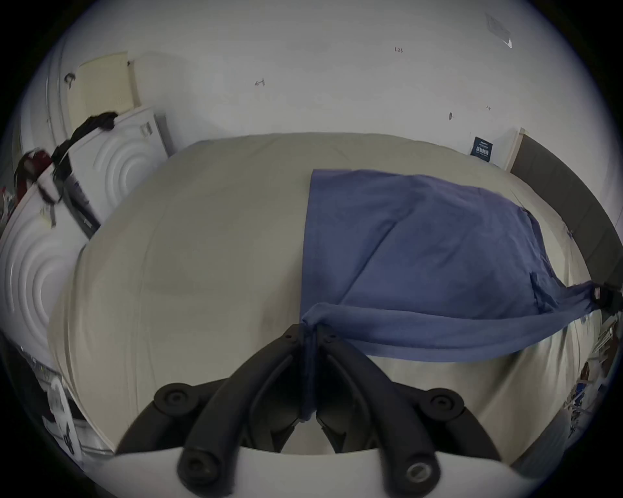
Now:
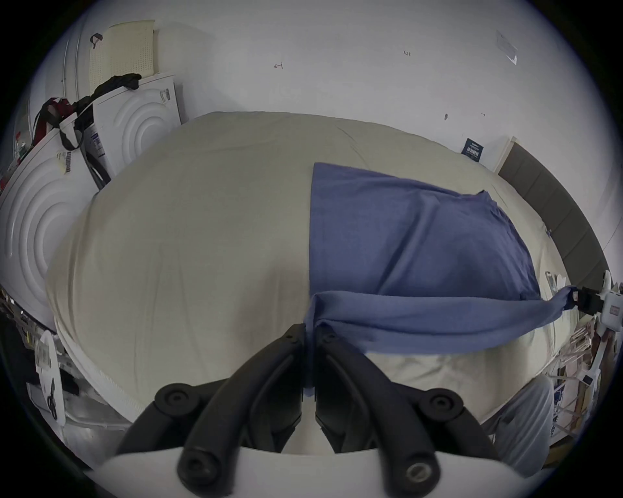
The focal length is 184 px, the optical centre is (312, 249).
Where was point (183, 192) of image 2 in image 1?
[150, 262]
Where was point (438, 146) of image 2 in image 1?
[446, 151]
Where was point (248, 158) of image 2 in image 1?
[220, 206]
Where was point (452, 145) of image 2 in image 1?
[461, 147]
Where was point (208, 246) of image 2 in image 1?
[172, 347]
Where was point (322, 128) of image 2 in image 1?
[312, 150]
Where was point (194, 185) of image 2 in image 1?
[160, 251]
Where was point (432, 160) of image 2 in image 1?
[445, 172]
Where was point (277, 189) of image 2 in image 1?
[249, 257]
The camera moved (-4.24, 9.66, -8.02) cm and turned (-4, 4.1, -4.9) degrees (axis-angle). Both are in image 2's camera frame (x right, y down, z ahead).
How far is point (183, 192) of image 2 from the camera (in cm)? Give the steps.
Same point in image 1: (150, 262)
Lens distortion: too large to triangulate
Depth by eye ~ 30.1 cm
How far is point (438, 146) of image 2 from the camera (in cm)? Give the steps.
Same point in image 1: (446, 151)
Lens distortion: too large to triangulate
Depth by eye ~ 72.2 cm
